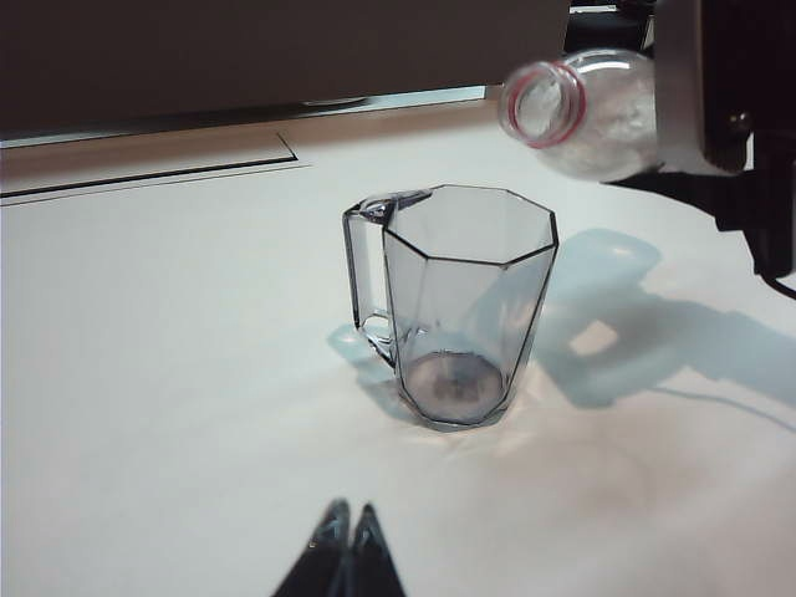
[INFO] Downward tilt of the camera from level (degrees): 35
